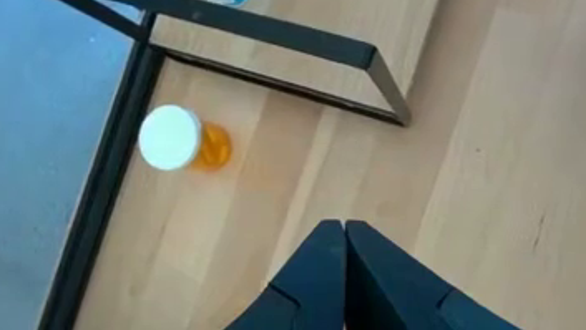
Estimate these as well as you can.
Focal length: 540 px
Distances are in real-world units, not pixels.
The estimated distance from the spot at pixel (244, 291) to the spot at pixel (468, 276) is 0.16 metres.
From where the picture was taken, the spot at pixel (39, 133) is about 1.44 metres away.
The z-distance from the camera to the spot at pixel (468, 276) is 0.37 metres.
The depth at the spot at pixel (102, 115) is 1.38 metres.
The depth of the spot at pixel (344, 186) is 0.40 metres.
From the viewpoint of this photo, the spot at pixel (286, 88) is 0.39 metres away.
